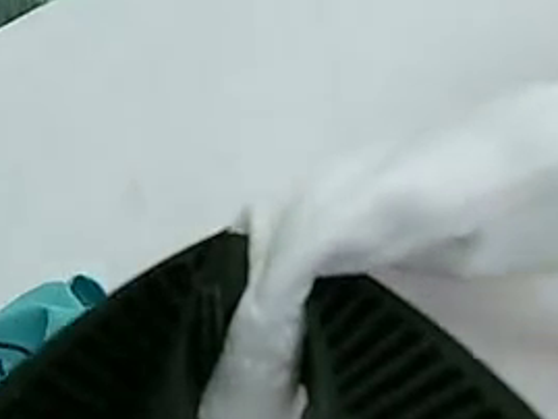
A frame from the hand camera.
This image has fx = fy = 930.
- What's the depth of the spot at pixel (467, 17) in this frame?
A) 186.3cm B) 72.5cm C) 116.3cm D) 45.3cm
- D) 45.3cm
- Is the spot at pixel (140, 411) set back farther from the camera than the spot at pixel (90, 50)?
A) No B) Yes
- A) No
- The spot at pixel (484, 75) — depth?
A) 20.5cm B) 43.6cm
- B) 43.6cm
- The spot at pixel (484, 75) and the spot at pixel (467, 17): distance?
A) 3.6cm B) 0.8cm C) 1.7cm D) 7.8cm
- A) 3.6cm
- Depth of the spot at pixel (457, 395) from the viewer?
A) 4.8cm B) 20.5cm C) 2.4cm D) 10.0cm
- D) 10.0cm
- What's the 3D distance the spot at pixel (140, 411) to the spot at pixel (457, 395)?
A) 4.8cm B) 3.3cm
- B) 3.3cm
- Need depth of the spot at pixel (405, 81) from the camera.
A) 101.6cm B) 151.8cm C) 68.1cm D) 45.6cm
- D) 45.6cm
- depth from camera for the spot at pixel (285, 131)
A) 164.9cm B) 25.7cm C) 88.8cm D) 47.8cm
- D) 47.8cm
